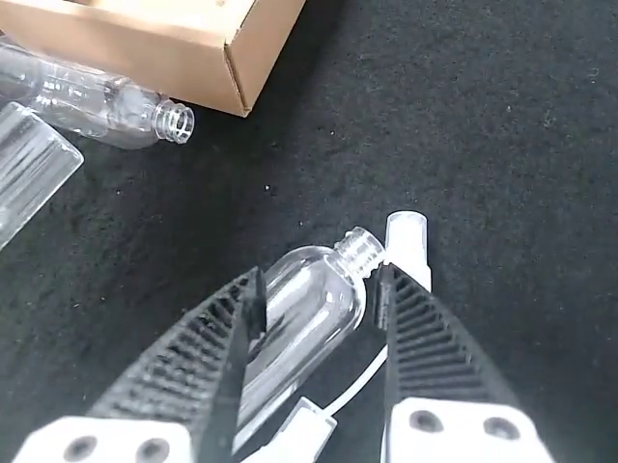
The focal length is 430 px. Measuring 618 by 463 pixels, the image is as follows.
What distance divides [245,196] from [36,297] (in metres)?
0.11

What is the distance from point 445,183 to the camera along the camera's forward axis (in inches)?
8.01

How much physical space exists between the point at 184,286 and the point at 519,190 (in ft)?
0.52

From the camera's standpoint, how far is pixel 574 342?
0.17 metres

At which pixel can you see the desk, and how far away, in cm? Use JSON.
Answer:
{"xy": [502, 125], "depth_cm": 21.2}

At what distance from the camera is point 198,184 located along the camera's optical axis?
0.21 m

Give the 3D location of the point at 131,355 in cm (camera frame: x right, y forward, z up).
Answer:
(-7.9, 18.7, -5.3)

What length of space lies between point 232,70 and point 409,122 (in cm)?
8.9

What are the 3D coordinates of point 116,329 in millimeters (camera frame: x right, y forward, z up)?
(-88, 192, -43)

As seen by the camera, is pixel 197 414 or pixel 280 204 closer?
pixel 197 414

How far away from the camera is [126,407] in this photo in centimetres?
8.8

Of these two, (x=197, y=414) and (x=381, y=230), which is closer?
(x=197, y=414)

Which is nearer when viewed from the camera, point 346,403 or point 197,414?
point 197,414

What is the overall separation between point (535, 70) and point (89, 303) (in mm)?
243

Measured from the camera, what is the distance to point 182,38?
18.1cm

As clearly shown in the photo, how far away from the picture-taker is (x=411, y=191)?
0.20 meters

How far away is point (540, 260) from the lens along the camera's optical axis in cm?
18.7

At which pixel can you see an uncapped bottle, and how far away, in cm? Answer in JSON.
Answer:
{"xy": [294, 303], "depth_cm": 15.1}

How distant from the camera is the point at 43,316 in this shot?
19.7 centimetres
